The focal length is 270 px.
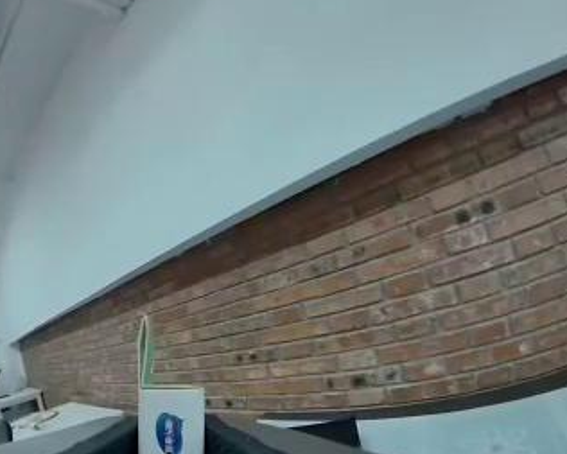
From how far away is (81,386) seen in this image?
133.8 centimetres

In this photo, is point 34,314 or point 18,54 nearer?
point 18,54

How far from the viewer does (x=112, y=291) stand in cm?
123.2

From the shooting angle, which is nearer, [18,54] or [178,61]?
[178,61]

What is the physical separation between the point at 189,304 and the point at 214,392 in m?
0.376

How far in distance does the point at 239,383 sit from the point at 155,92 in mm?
1188

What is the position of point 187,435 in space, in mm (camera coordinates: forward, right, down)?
(74, -29, 73)

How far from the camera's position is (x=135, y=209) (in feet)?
3.250

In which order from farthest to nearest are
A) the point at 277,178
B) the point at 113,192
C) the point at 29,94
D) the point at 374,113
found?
1. the point at 29,94
2. the point at 113,192
3. the point at 277,178
4. the point at 374,113

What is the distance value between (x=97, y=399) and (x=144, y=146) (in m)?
1.622

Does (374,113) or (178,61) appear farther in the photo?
(178,61)

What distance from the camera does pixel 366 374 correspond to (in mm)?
745

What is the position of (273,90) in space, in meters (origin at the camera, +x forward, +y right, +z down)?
(0.786, -0.010, -0.389)

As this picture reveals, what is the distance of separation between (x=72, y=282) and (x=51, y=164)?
89.3 cm

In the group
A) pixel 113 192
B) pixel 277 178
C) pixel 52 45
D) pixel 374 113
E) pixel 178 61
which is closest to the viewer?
pixel 374 113

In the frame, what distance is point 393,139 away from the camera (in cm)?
70.3

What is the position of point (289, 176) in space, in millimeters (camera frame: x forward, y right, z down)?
(754, 19, -132)

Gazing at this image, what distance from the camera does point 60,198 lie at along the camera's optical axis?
4.292ft

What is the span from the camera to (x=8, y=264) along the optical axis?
6.136ft

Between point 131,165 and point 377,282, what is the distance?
100.0cm

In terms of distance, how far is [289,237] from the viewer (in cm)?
88.5

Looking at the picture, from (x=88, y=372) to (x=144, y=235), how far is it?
1.229 meters

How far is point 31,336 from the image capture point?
181.4 cm
